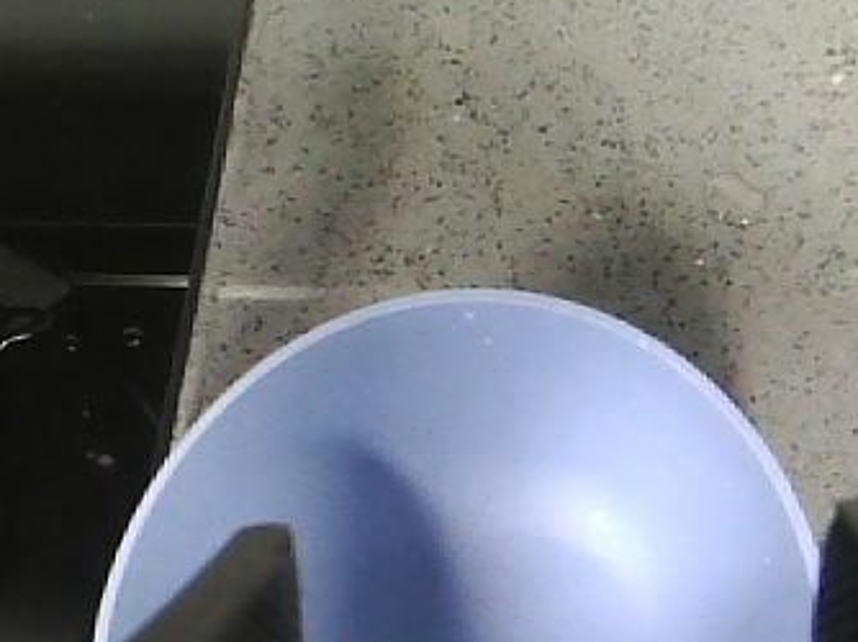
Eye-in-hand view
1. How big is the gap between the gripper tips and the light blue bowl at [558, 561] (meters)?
approximately 0.200 m
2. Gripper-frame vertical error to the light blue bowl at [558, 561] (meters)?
down: 0.108 m
